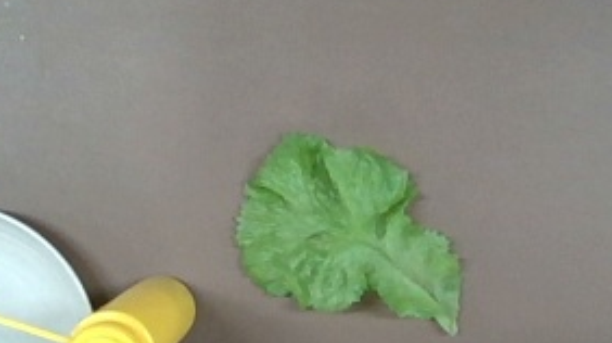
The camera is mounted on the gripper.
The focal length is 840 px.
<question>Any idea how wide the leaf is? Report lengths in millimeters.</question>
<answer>~142 millimeters.</answer>
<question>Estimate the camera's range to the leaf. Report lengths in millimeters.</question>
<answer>~557 millimeters.</answer>
